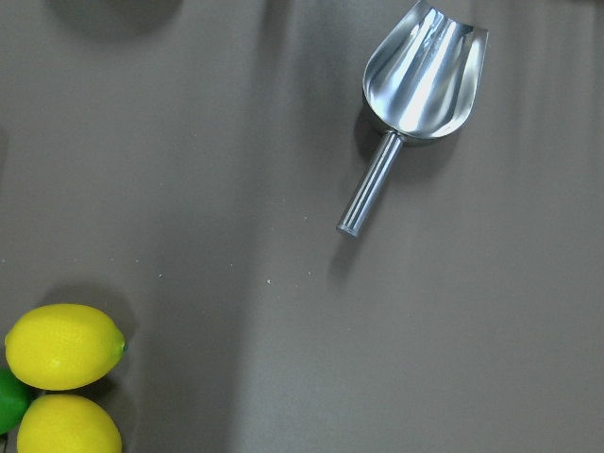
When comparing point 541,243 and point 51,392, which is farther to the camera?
point 541,243

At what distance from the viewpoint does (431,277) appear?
1.308 ft

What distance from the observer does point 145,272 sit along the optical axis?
394 millimetres

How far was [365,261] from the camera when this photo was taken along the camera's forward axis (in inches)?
15.70

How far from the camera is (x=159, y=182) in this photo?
0.401m

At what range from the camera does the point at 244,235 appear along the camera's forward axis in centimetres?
39.8

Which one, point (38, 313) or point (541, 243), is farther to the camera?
point (541, 243)

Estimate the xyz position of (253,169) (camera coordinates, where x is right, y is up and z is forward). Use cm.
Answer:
(-4.6, 5.2, 40.4)

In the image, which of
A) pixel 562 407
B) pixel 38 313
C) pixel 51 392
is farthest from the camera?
pixel 562 407

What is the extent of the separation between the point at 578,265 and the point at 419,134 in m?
0.196

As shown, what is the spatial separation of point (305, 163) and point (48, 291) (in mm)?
258

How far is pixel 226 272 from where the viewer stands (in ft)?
1.296

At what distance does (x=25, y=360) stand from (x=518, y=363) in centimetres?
40.8

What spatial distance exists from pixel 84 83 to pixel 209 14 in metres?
0.135

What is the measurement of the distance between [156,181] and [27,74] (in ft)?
0.523

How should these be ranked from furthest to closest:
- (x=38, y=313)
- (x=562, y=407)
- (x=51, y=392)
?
(x=562, y=407) > (x=51, y=392) > (x=38, y=313)

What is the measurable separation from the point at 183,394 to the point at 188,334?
5.3 cm

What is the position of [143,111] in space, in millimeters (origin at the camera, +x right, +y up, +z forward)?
(-148, 106, 406)

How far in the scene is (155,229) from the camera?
39.7 cm

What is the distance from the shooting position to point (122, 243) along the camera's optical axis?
395 mm

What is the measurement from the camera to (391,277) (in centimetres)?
39.8

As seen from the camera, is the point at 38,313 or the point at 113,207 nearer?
the point at 38,313

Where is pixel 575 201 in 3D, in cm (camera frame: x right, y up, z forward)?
(25.4, 2.2, 40.7)
